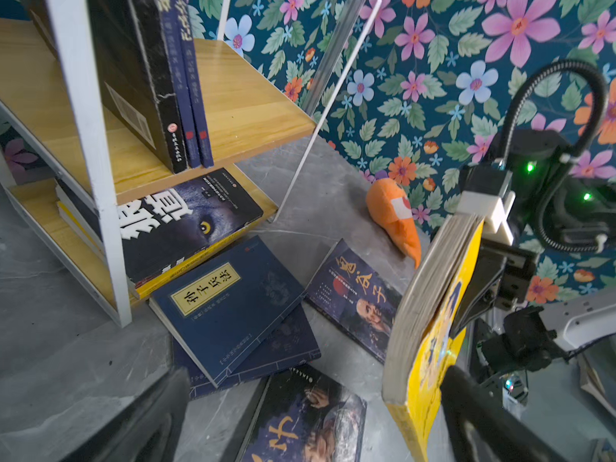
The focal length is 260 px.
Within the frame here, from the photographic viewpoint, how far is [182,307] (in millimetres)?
324

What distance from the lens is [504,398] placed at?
1.587ft

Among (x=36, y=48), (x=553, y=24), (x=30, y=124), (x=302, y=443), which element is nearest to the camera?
(x=30, y=124)

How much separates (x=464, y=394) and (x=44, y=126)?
0.278 metres

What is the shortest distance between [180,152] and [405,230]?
53.0cm

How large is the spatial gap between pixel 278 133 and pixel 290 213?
0.251 metres

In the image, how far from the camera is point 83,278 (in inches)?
11.91

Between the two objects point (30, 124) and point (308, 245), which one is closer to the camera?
point (30, 124)

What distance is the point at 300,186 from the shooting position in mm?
634

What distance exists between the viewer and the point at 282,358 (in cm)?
34.6

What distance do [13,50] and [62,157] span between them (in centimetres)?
11.8

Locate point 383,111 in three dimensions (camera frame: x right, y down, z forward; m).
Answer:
(0.228, -0.336, 0.771)

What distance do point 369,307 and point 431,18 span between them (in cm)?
66.5

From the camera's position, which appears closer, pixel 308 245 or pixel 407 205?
pixel 308 245

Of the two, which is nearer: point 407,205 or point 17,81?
point 17,81

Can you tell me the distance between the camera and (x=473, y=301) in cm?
24.5

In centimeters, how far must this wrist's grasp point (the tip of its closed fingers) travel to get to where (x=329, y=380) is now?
30.7

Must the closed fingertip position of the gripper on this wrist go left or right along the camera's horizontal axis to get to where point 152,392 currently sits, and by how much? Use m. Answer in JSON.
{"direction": "left", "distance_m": 0.050}

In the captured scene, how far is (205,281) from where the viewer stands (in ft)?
1.174

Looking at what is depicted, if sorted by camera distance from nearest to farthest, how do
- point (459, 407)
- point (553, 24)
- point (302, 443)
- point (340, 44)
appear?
1. point (459, 407)
2. point (302, 443)
3. point (553, 24)
4. point (340, 44)

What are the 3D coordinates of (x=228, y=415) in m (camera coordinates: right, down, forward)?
(-0.093, 0.203, 0.303)

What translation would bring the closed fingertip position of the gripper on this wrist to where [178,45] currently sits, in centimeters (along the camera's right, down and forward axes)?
(-7.2, -14.6, 5.0)

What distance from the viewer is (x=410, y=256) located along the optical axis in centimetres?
62.0

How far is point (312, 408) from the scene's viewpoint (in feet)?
1.089

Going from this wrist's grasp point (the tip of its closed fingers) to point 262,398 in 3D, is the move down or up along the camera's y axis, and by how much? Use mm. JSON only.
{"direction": "down", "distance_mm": 140}

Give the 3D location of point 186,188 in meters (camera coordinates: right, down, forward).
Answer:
(-0.179, -0.059, 0.391)

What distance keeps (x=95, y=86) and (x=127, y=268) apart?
22.0 centimetres
